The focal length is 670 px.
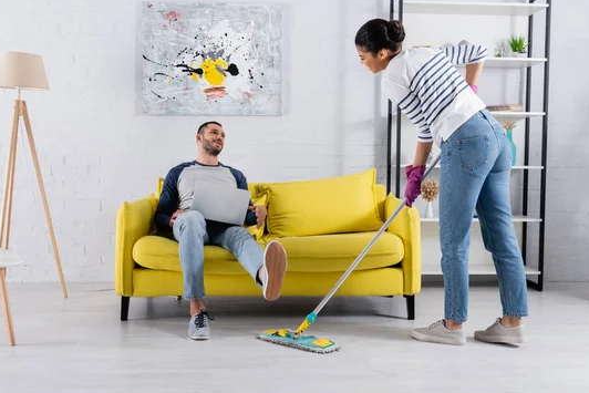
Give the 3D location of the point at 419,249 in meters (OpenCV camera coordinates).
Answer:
(0.60, 0.26, 3.24)

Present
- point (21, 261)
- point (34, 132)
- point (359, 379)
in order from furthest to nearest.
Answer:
point (34, 132), point (21, 261), point (359, 379)

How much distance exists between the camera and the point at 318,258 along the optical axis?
10.2 ft

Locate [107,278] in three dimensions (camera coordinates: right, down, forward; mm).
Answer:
(-1210, 531, 4329)

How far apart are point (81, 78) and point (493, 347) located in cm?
299

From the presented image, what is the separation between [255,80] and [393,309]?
173 cm

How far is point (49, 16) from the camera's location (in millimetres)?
4231

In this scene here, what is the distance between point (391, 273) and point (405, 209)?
316mm

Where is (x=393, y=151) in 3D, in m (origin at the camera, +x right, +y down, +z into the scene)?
(0.65, -0.30, 4.37)

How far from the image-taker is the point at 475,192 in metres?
2.64

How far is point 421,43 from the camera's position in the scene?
434 centimetres

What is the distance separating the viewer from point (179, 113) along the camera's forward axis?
4.27 metres

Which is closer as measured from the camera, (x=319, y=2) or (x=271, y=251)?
(x=271, y=251)

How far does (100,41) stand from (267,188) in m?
1.49

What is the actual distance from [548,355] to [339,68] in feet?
7.78

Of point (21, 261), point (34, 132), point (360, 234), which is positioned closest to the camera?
point (21, 261)

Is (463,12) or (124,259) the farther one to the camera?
(463,12)

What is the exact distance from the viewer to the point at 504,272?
2.77m

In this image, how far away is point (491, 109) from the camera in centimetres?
408

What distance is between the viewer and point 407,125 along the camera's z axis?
14.4 feet

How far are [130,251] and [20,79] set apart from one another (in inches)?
47.4

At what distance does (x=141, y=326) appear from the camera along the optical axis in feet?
10.2
